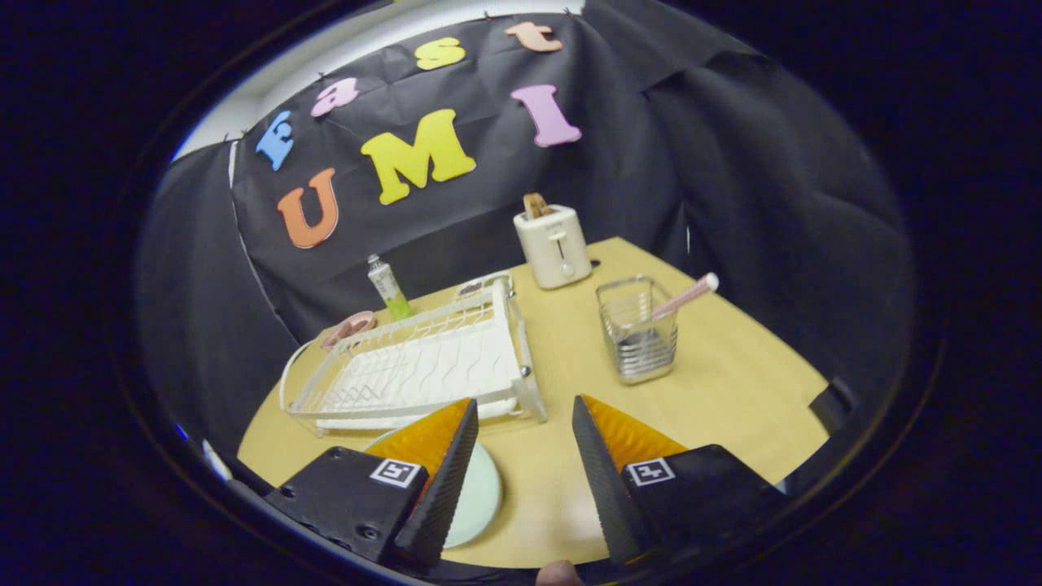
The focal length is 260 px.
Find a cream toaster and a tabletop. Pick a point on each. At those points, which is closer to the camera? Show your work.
Cream toaster: pixel (553, 244), depth ≈ 51.4 cm
Tabletop: pixel (717, 391), depth ≈ 21.1 cm
Compare the depths: 21.1 < 51.4
Closer to the camera: tabletop
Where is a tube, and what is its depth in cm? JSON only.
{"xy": [387, 288], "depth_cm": 59.6}
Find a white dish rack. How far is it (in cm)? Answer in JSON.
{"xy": [423, 370], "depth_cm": 39.3}
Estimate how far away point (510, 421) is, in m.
0.27
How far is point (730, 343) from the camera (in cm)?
26.6
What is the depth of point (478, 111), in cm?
64.9
